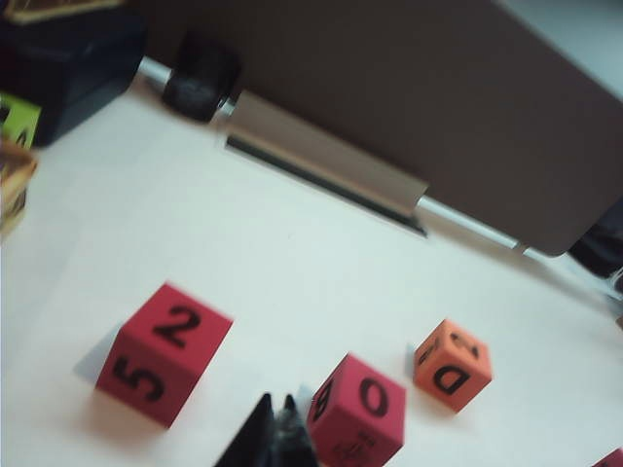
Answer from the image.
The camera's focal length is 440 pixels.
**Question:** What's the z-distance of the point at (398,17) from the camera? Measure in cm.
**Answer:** 66.2 centimeters

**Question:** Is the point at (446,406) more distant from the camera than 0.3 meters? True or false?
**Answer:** True

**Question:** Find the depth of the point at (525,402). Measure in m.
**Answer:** 0.493 meters

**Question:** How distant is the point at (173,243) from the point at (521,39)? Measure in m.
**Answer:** 0.632 meters

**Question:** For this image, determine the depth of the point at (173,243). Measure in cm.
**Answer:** 39.9 centimeters

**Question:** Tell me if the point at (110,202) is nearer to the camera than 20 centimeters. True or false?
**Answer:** False

